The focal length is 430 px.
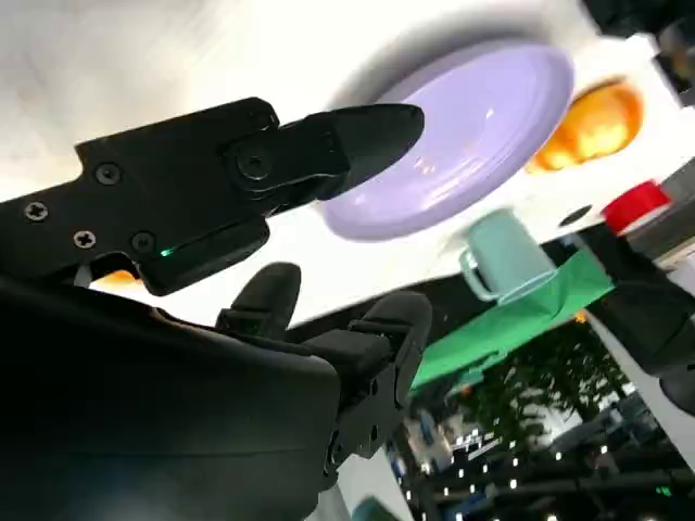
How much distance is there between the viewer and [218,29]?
0.574 ft

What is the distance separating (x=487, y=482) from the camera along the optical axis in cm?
456.9

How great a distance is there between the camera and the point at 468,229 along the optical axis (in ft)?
1.730

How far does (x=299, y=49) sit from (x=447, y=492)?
537.9 cm

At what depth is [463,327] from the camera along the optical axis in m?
0.950

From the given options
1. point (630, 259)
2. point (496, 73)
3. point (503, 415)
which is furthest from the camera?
point (503, 415)

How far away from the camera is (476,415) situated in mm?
4347

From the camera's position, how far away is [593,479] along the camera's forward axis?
428.2 cm

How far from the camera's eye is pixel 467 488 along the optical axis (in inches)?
183.83

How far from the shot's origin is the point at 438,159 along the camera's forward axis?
342 millimetres

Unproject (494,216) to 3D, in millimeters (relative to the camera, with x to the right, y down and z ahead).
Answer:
(177, -58, 514)

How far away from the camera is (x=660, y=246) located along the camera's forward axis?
1.991 metres

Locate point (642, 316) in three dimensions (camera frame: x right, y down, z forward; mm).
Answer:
(929, 165, 1329)

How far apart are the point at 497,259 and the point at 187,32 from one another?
0.417m

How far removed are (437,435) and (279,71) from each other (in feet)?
15.577

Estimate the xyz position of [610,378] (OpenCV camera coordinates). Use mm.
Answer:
(2567, 1117, 4115)

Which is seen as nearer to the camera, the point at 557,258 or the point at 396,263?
the point at 396,263

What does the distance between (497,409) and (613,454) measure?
124.9 cm

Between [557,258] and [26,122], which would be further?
[557,258]

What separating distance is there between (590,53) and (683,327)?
1.342 m

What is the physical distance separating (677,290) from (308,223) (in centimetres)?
147.5

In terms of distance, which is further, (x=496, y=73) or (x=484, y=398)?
(x=484, y=398)

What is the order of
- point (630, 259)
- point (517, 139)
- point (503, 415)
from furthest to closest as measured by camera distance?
point (503, 415)
point (630, 259)
point (517, 139)
